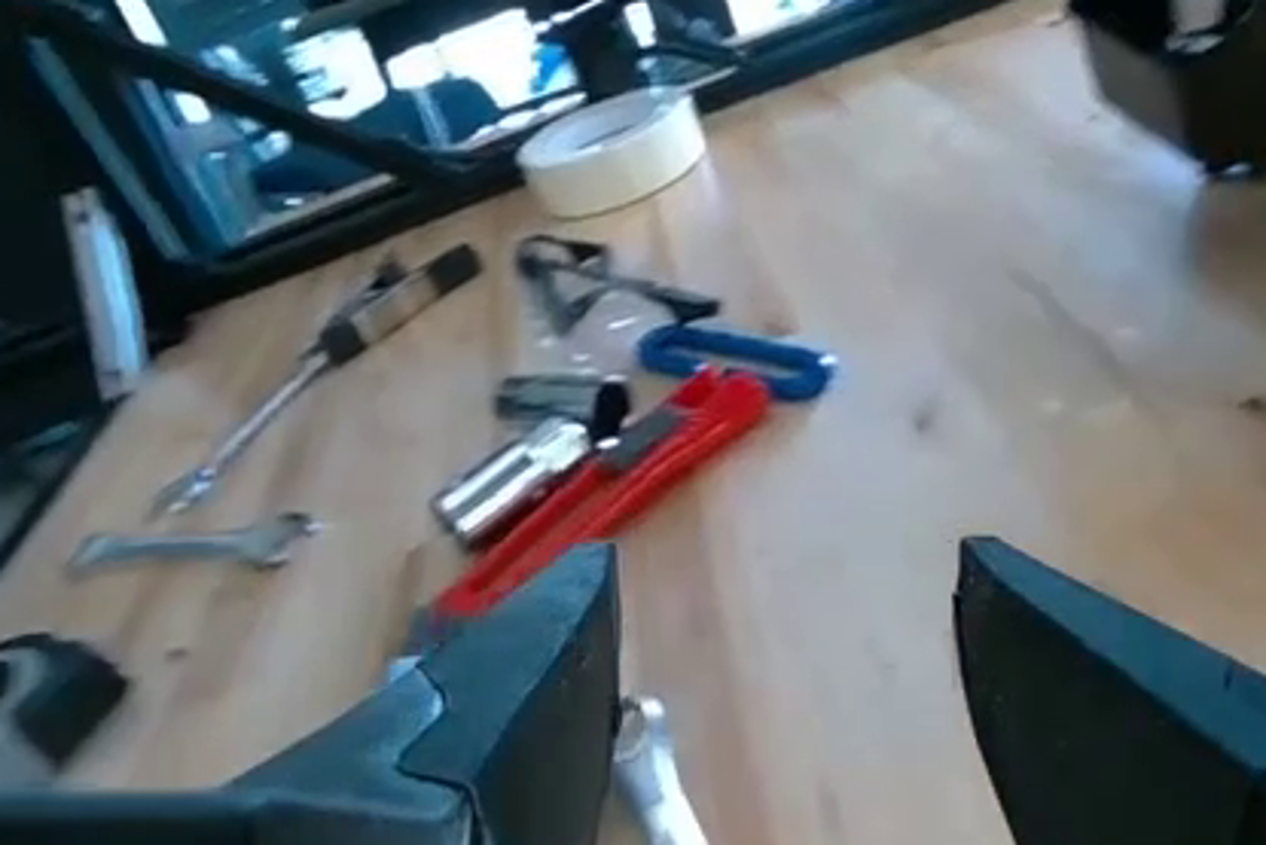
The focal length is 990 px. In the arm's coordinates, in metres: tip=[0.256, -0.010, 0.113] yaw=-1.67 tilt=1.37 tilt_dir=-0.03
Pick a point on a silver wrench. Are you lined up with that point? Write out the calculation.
Silver wrench: pixel (645, 748)
Spot straight below the gripper: below the picture
Offset right in the picture ≈ -0.069 m
Offset up in the picture ≈ 0.091 m
Picture right, in the arm's axes = (cos(yaw), sin(yaw)) = (cos(-1.67), sin(-1.67)) = (-0.099, -0.995)
Picture up, in the arm's axes = (-sin(yaw), cos(yaw)) = (0.995, -0.099)
Move = offset right · picture right + offset up · picture up = -0.069 · (-0.099, -0.995) + 0.091 · (0.995, -0.099) = (0.097, 0.060) m
Goal = tip + move = (0.256, -0.010) + (0.097, 0.060) = (0.353, 0.050) m
Length of the move = √(0.097² + 0.060²) = 0.114 m
Lined up (within 0.02 m)? 0.114 ≥ 0.02, so no
